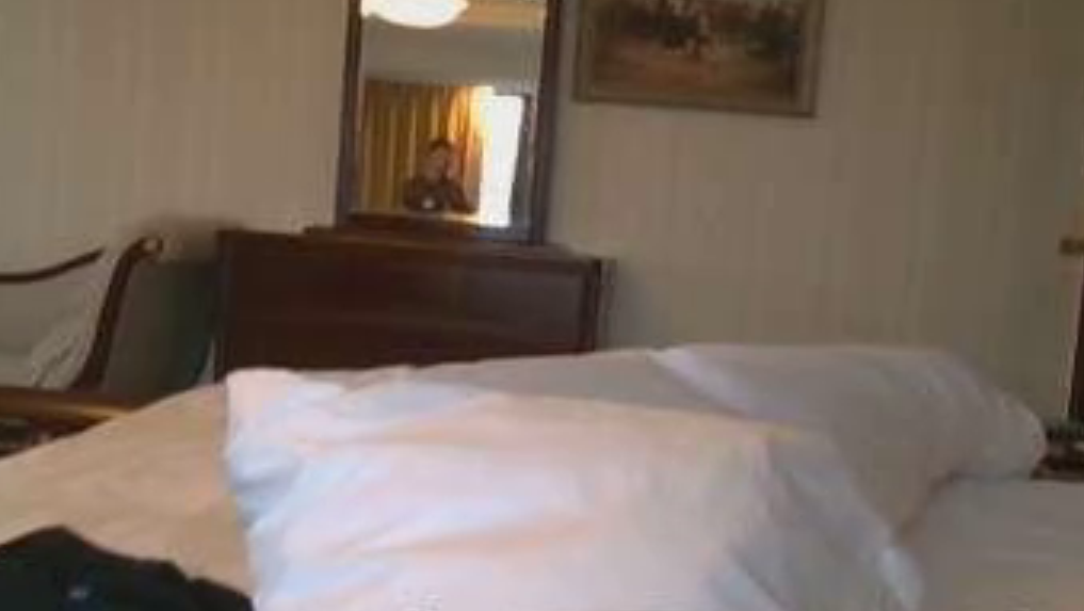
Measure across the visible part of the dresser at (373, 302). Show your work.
Actual size ≈ 111.4 cm
Opposite edges: (222, 302), (602, 302)
Apparent size = 602 - 222 = 380 px
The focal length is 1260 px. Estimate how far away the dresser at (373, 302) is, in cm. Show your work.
Depth = focal length · actual size / apparent size = 1260 · 111.4 / 380 = 369.4 cm
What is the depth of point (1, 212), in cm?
411.1
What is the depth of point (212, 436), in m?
1.768
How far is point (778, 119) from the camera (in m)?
3.999
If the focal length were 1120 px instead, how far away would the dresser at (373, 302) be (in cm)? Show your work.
Depth = focal length · actual size / apparent size = 1120 · 111.4 / 380 = 328.3 cm
